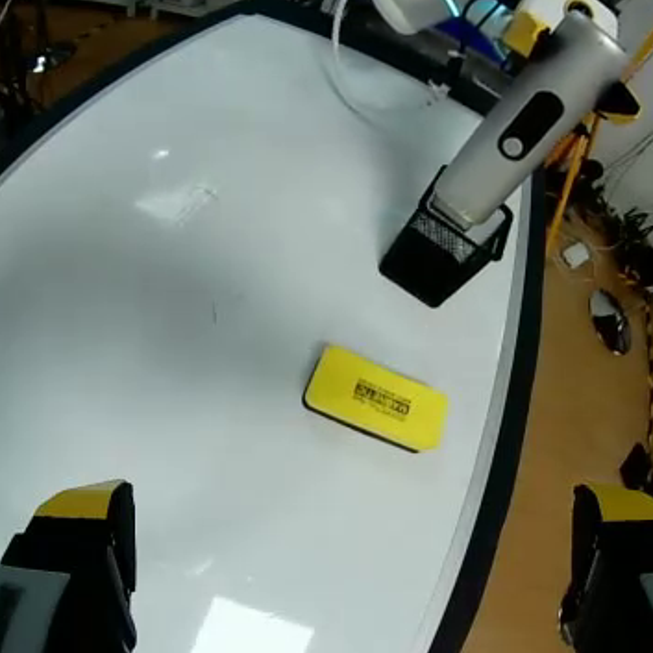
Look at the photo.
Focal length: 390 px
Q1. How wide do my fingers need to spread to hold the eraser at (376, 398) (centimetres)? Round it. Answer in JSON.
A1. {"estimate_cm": 5}

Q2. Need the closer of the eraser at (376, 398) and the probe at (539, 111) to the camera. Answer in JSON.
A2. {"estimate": "probe"}

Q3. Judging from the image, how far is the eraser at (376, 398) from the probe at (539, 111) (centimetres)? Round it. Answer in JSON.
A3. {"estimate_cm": 23}

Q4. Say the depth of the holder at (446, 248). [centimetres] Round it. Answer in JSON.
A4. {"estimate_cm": 32}

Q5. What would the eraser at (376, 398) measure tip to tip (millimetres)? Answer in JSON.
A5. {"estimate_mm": 111}

